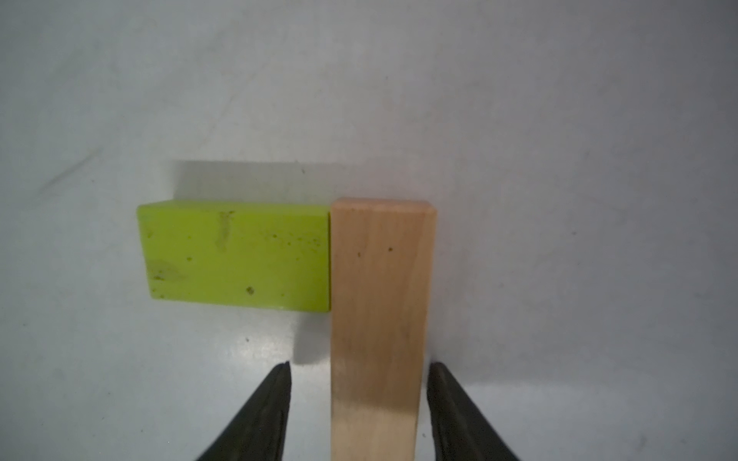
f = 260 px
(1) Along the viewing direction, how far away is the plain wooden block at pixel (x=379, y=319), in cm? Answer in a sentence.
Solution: The plain wooden block at pixel (x=379, y=319) lies at roughly 7.7 centimeters from the camera.
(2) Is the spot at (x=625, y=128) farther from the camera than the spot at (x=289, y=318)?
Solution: No.
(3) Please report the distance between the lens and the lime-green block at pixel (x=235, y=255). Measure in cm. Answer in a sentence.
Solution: The camera is separated from the lime-green block at pixel (x=235, y=255) by 7.8 centimeters.
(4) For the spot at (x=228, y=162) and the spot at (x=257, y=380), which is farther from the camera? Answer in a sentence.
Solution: Looking at the spot at (x=228, y=162) and the spot at (x=257, y=380), the one further back is the spot at (x=257, y=380).
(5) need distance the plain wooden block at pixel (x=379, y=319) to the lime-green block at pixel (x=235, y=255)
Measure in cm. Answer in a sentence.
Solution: The plain wooden block at pixel (x=379, y=319) and the lime-green block at pixel (x=235, y=255) sit about 4.7 centimeters from each other.
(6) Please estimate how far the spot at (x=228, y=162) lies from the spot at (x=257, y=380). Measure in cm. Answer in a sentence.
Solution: The spot at (x=228, y=162) and the spot at (x=257, y=380) sit about 8.1 centimeters from each other.
